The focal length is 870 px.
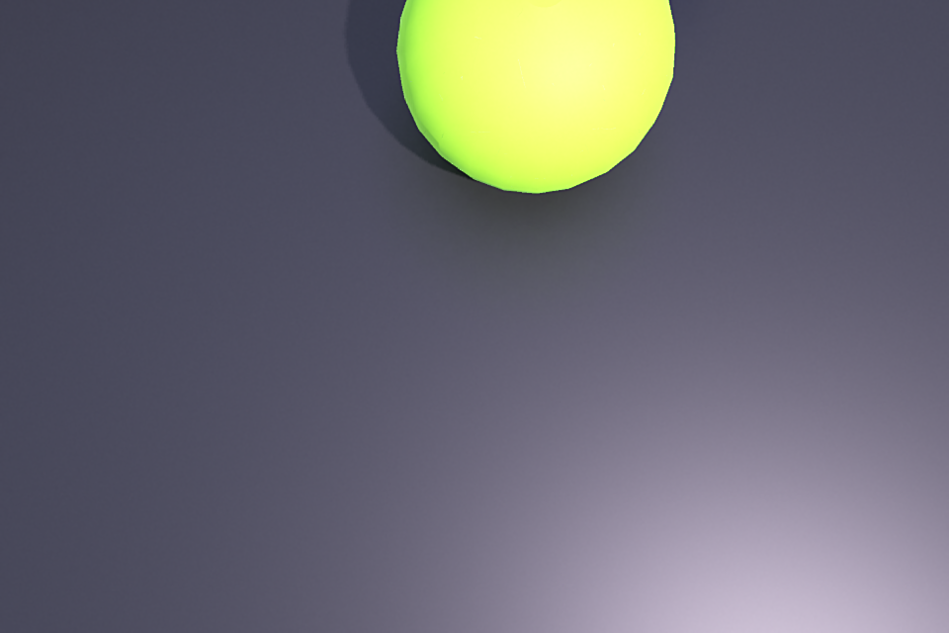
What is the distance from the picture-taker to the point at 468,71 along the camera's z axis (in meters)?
0.23

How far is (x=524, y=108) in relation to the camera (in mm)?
228

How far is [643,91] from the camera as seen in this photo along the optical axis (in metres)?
0.24

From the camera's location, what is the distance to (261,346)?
284 mm

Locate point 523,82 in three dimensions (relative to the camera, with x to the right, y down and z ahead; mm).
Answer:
(13, -61, 225)

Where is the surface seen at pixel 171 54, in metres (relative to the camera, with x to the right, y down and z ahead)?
(-0.105, -0.091, 0.301)

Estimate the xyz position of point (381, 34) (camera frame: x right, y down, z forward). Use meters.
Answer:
(-0.033, -0.098, 0.302)

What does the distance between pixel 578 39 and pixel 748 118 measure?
0.327 ft

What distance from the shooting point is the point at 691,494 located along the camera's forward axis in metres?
0.28

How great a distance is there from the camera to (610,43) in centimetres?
22.5

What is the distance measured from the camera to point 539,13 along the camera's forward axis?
22.2cm

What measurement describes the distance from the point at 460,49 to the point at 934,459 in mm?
196

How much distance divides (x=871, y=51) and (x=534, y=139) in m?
0.14

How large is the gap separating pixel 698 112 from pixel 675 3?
0.04 metres

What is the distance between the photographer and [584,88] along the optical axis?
226 mm

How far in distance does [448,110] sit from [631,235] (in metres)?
0.09

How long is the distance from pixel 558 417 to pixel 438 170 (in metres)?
0.09

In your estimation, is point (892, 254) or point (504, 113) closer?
point (504, 113)

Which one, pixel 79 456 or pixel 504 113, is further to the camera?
pixel 79 456

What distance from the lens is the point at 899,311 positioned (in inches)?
11.20

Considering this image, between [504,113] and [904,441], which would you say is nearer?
[504,113]
